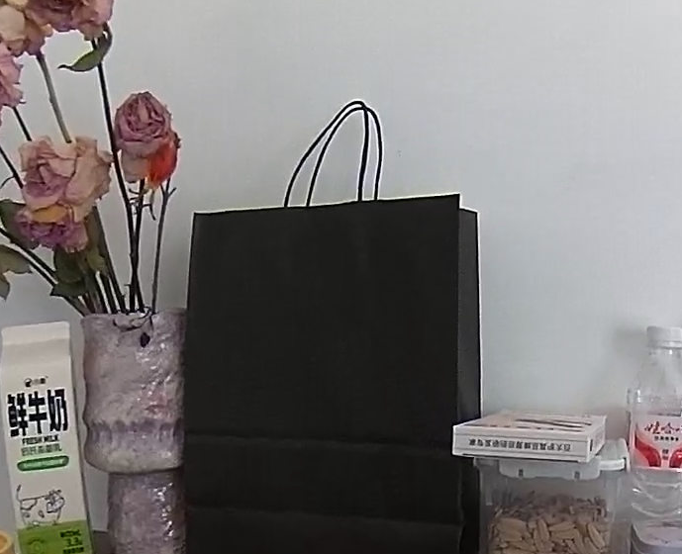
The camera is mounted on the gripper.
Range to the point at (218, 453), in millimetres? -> ~638 millimetres.
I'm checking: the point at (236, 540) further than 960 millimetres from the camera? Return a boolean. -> False
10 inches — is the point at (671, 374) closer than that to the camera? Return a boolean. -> False
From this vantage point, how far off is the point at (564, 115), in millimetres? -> ~663 millimetres.
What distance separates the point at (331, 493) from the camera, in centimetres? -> ~59.6 centimetres.
